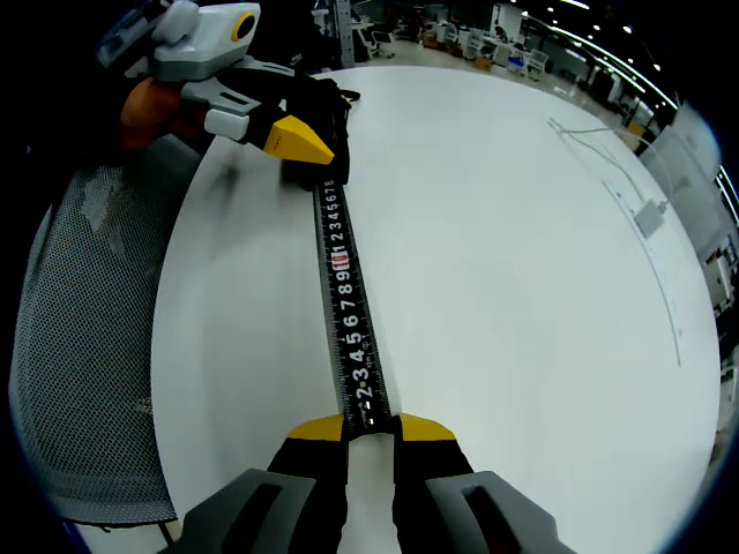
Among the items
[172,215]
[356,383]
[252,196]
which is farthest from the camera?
[172,215]

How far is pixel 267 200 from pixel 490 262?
0.18 metres

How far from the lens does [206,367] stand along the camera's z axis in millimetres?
134

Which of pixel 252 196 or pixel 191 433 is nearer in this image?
pixel 191 433

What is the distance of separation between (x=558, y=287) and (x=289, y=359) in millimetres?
192

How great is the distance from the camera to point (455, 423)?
11.8 centimetres

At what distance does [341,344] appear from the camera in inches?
4.73

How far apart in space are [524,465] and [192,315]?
0.25m

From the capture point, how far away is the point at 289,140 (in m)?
0.14

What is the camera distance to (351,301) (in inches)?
5.22

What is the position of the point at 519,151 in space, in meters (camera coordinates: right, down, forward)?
(0.162, -0.158, 0.200)

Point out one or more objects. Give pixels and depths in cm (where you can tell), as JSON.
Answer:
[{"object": "grey mesh chair", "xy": [87, 347]}, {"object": "blade", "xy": [346, 300], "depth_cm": 13.3}, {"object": "case", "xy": [313, 109], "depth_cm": 14.7}]

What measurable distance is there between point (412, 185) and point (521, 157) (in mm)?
142

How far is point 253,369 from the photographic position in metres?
0.13

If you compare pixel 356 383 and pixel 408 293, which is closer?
pixel 356 383

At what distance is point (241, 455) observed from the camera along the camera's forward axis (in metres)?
0.11

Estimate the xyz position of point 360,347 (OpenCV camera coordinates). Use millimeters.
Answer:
(-6, 26, 118)

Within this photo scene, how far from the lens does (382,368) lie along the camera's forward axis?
0.13 meters
